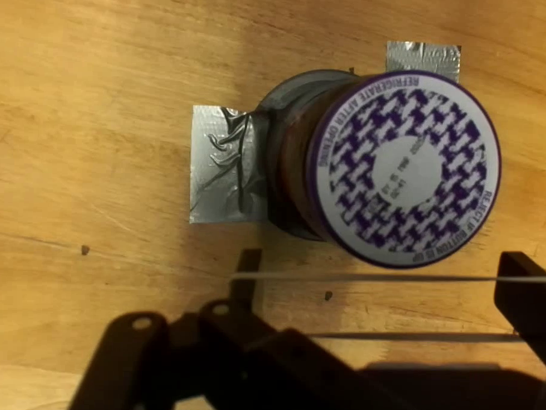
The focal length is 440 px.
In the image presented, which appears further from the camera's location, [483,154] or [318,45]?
[318,45]

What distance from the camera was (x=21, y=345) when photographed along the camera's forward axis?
28.1cm

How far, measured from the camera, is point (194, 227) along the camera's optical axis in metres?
0.27

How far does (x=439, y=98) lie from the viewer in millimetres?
142

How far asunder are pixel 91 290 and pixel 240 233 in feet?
0.32

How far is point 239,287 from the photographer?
0.426ft

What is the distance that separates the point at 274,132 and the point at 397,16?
0.10 metres

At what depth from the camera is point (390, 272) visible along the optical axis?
0.953ft

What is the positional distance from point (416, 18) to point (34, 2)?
0.22 metres

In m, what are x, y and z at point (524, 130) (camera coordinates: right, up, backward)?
(0.164, 0.049, -0.279)

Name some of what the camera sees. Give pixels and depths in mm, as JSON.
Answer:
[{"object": "thin pale elastic", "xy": [374, 278], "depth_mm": 287}]

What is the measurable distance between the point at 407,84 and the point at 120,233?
7.76 inches

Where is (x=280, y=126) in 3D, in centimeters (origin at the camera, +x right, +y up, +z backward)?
(0.4, 4.3, -24.1)

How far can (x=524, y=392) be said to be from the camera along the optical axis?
87 mm

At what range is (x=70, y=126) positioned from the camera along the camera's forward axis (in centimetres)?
26.0

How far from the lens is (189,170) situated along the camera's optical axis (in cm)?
26.8

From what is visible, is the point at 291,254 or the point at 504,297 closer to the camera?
the point at 504,297

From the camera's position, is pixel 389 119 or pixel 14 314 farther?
pixel 14 314
